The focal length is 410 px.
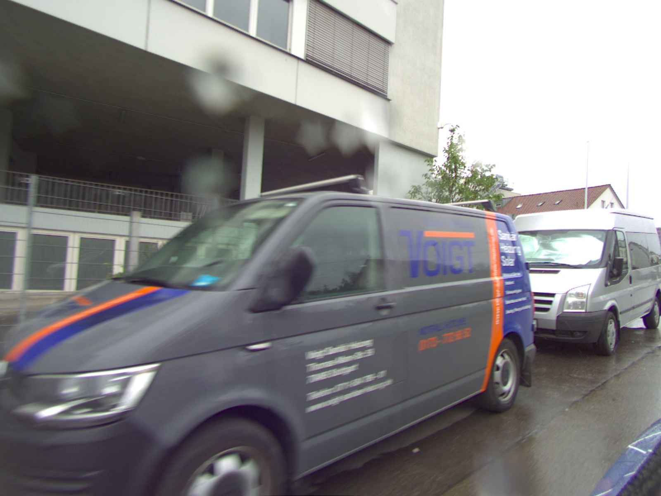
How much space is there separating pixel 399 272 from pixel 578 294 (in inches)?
172

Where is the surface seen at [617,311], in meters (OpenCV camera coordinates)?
(4.27, 0.90, 6.35)

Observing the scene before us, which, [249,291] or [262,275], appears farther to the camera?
[262,275]

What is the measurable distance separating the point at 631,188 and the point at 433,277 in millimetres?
32686

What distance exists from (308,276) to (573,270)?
4.72 meters

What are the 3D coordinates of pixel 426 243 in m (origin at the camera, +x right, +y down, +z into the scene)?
(0.74, -0.04, 3.22)

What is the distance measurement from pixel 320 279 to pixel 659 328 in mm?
8138

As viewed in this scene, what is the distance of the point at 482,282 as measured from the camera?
3677mm

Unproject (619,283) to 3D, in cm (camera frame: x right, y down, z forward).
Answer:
(435, 52, 640)

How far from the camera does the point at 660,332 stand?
787cm

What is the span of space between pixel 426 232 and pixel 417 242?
0.53 feet

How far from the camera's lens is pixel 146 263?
3.23 meters

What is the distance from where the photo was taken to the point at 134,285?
238 centimetres

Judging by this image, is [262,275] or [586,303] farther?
[586,303]

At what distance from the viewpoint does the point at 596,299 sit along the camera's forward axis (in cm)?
592

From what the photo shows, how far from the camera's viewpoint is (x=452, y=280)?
3367 millimetres

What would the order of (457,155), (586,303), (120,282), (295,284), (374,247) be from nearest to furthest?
(120,282) < (374,247) < (295,284) < (586,303) < (457,155)

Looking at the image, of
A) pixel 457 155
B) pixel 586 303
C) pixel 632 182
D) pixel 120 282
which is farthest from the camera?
pixel 632 182

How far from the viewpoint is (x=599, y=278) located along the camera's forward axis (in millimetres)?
6050

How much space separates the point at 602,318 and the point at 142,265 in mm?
6019

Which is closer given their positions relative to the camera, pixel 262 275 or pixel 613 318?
pixel 262 275

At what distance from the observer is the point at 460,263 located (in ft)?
11.5

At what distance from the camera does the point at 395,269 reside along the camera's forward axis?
2907 millimetres
